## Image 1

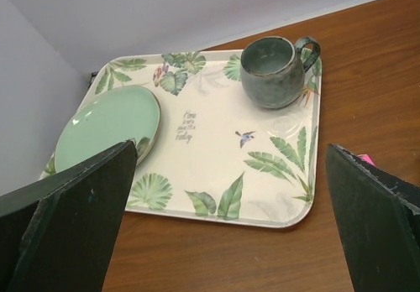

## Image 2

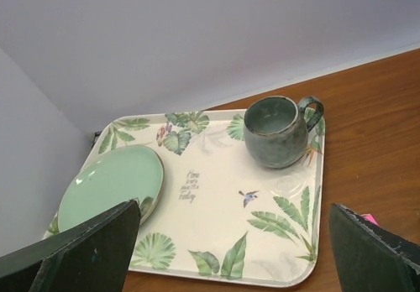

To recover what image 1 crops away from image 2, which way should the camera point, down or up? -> up
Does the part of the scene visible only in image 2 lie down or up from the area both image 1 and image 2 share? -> up
